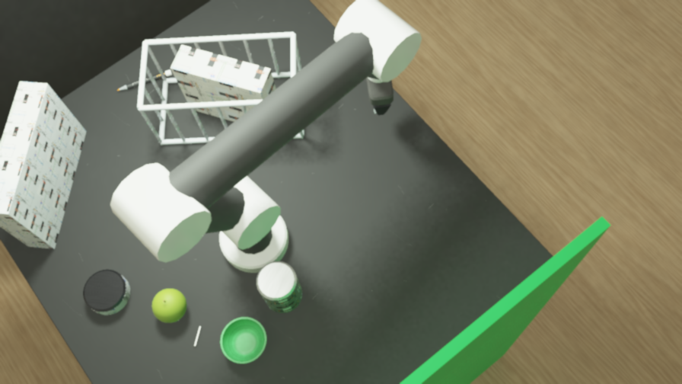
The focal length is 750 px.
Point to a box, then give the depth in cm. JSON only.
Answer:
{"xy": [37, 164], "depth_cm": 144.1}

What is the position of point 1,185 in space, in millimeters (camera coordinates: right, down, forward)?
(-620, -12, 1374)

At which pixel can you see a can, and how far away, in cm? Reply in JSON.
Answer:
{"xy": [106, 292], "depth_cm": 146.4}

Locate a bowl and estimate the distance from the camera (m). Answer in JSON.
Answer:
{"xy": [243, 340], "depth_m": 1.446}

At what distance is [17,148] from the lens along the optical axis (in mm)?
1400

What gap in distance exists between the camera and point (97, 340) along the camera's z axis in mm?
1465

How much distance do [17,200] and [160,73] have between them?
0.424m

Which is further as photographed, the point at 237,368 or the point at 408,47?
the point at 237,368

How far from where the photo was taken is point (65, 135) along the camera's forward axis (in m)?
1.546

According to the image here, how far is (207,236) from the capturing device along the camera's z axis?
1534 mm

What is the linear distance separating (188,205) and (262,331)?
0.411 m

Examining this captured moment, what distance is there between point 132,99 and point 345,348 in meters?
0.726

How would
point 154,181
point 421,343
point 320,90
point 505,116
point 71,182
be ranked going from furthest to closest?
point 505,116, point 71,182, point 421,343, point 320,90, point 154,181

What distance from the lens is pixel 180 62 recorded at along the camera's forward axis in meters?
1.490

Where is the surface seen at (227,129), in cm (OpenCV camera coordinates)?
(-17.7, -9.8, 118.0)

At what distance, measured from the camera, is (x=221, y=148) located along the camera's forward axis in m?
1.154

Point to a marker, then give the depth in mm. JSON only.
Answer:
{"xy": [148, 81], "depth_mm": 1669}

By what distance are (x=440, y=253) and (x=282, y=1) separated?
698 millimetres

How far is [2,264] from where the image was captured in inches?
99.70

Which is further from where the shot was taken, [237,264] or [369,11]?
[237,264]

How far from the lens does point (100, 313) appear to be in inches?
57.88
